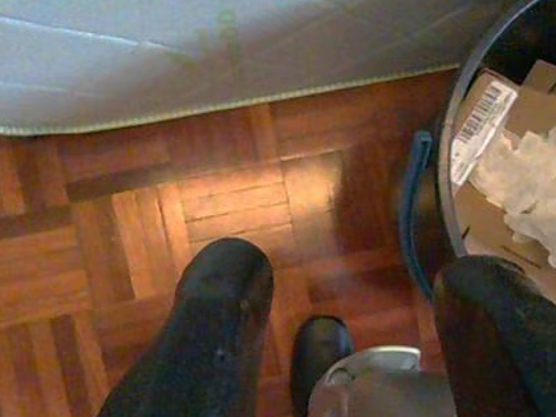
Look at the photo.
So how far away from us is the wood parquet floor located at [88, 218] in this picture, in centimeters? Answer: The range from the camera to the wood parquet floor located at [88, 218] is 61.4cm.
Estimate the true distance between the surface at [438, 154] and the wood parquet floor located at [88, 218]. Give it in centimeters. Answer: Measured point to point, the surface at [438, 154] and the wood parquet floor located at [88, 218] are 41.9cm apart.
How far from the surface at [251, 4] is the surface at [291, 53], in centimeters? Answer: The real-world distance between the surface at [291, 53] and the surface at [251, 4] is approximately 11.0cm.
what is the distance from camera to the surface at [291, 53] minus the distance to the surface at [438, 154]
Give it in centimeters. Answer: Relative to the surface at [438, 154], the surface at [291, 53] is further back by 13.6cm.
